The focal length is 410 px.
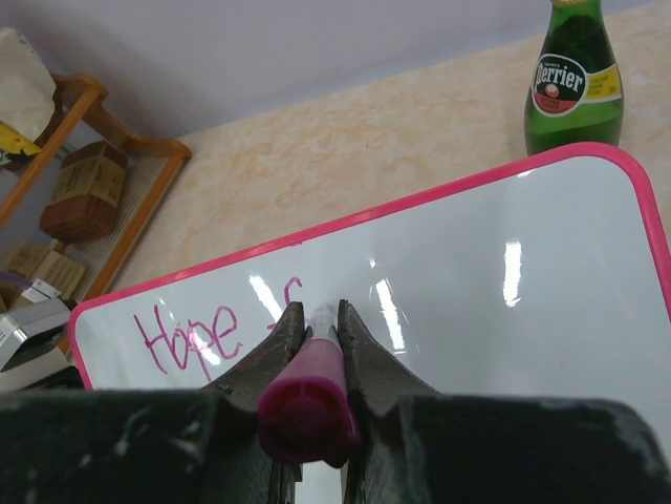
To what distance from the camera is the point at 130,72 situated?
630 mm

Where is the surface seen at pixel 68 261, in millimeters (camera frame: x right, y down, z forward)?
(-393, 10, 599)

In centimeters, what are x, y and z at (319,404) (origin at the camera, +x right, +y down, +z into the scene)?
(-0.3, 2.4, 6.5)

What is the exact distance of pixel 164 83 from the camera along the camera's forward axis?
25.34 inches

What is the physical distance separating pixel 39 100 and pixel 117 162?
14.9 centimetres

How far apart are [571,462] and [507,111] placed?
0.468m

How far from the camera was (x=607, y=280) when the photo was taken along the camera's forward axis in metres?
0.174

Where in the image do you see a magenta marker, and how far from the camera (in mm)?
(312, 404), 65 mm

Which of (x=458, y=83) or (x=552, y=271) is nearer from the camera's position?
(x=552, y=271)

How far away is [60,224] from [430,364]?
631mm

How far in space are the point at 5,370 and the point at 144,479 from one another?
31.8cm

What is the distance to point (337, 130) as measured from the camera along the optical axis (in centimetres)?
54.4

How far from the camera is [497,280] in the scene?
7.27 inches

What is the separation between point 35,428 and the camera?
0.035m

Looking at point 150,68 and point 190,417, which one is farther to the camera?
point 150,68

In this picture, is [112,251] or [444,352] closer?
[444,352]

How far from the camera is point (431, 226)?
190 mm

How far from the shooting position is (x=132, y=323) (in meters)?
0.260
